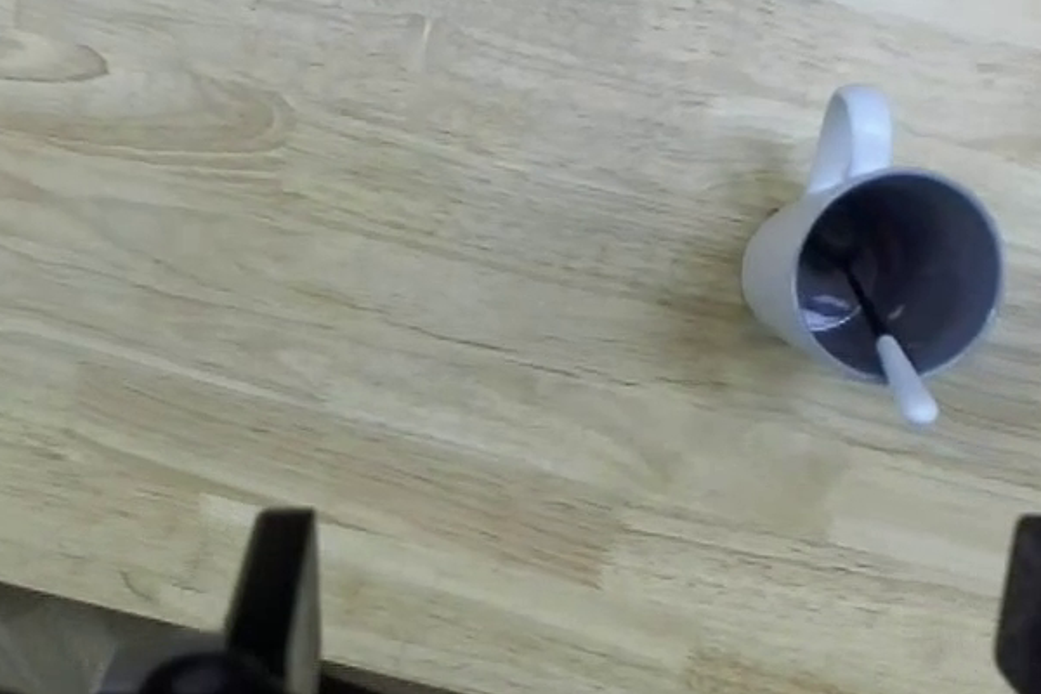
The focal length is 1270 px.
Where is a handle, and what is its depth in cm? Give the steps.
Position in the image: (857, 122)
Edge pixels: (847, 181), (866, 87)
Apparent span = √((866 − 847)² + (181 − 87)²) = 96 px
Real span ≈ 4.1 cm
Distance = focal length × real span ÷ apparent span = 1270 × 4.1 ÷ 96 = 54.2 cm
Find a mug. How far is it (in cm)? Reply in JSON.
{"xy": [887, 238], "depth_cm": 58.7}
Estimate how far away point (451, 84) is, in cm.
61.9
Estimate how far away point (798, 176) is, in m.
0.62
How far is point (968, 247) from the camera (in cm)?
51.6
